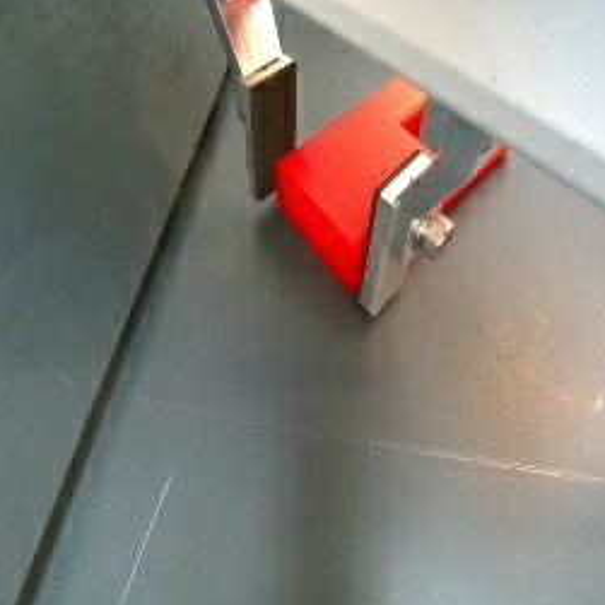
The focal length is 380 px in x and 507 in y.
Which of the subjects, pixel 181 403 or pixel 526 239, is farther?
pixel 526 239

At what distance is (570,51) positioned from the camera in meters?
0.058

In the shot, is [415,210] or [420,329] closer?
[415,210]

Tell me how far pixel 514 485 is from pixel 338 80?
0.170 m

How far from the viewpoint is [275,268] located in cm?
15.3

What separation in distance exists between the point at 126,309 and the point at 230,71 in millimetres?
126

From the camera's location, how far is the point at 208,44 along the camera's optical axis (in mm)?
197

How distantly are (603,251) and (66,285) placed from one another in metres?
0.201

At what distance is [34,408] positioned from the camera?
0.109 metres

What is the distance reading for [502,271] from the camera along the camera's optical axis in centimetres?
15.0

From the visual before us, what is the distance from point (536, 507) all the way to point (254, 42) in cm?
15.0

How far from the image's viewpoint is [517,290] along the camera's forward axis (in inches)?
5.72

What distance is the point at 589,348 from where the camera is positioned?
0.438 ft

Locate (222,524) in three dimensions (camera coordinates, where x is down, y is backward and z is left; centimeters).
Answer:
(5.0, -11.1, 2.4)

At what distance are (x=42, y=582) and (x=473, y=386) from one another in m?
0.140

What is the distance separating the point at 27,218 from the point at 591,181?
0.470ft

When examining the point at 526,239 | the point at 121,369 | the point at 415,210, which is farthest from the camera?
the point at 526,239

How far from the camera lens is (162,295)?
0.148 m

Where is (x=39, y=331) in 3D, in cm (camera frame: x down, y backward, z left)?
(0.7, -11.3, 8.1)

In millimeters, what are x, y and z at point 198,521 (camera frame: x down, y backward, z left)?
(49, -112, 31)

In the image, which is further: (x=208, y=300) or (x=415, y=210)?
(x=208, y=300)

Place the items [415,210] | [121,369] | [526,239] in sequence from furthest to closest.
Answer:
[526,239], [121,369], [415,210]

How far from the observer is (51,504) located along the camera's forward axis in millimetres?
107
